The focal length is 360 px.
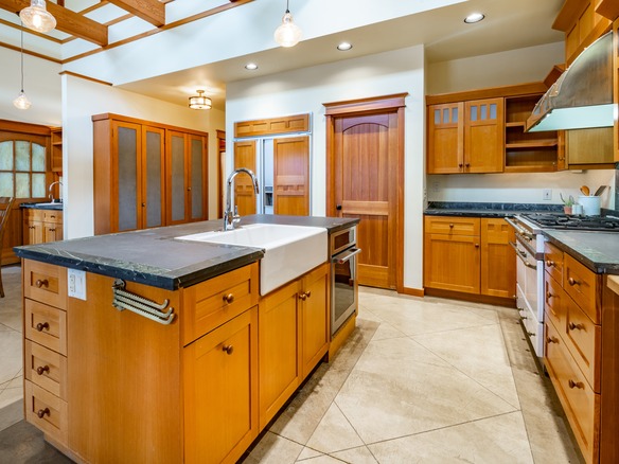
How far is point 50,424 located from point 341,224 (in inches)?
78.7

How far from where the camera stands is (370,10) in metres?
3.45

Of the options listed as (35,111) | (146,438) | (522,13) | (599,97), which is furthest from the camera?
(35,111)

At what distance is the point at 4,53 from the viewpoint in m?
5.09

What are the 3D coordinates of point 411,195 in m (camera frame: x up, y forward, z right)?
(0.40, 4.15, 1.10)

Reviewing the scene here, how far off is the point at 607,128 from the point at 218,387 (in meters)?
3.27

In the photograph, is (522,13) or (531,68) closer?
(522,13)

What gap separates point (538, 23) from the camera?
3.69 meters

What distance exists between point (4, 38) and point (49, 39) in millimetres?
669

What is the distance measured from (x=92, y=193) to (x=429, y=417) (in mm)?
5052

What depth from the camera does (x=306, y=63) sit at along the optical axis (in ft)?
14.6

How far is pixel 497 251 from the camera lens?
3858 mm

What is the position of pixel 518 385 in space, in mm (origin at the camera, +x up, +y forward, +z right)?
(-927, 2358, 1248)

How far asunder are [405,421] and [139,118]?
18.6ft

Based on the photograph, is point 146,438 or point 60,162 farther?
point 60,162

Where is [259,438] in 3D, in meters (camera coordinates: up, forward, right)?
(-0.98, 1.71, -0.25)

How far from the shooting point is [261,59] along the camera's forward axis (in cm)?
427

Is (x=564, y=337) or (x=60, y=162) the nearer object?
(x=564, y=337)

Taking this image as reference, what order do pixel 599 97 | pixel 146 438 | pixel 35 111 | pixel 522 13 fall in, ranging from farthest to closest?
1. pixel 35 111
2. pixel 522 13
3. pixel 599 97
4. pixel 146 438

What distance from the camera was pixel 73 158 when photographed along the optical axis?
15.5 feet

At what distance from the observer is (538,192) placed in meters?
4.27

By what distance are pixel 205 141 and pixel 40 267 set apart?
17.1 ft

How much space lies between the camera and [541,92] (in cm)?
386
